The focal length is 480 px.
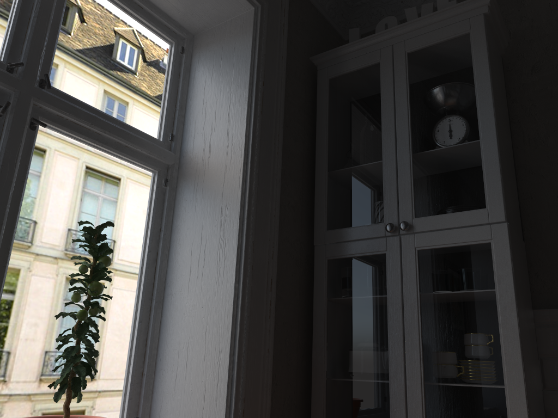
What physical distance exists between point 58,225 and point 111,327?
54.1 inches

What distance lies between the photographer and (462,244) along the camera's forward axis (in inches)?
70.0

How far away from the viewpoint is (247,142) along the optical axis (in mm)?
1928

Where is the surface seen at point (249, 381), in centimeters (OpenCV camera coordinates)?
(-18, 61, 169)

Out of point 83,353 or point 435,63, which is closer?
point 83,353

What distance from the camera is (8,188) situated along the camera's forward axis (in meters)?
1.48

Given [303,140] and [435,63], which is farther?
[303,140]

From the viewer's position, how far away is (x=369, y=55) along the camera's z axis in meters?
2.25

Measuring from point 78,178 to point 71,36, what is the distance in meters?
1.77

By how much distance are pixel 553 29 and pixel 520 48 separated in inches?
6.1

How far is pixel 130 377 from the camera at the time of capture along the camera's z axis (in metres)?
1.79

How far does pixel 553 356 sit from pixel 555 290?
0.26m

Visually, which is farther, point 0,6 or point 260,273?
point 0,6

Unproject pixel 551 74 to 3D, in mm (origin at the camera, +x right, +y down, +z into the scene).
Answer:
(1132, -607, 2174)

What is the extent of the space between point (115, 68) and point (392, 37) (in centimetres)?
516

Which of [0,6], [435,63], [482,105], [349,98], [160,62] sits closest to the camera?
[482,105]

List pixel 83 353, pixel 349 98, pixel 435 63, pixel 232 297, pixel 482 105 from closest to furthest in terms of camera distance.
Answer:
pixel 83 353
pixel 232 297
pixel 482 105
pixel 435 63
pixel 349 98

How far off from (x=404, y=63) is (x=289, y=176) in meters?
0.71

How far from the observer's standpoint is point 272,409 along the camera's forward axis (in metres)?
1.82

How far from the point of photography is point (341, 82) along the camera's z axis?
2315 mm

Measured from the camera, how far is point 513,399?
155 centimetres

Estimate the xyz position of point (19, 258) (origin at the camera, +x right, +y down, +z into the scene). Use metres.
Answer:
(-2.89, 0.51, 4.98)

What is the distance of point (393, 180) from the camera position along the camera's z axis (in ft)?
6.58
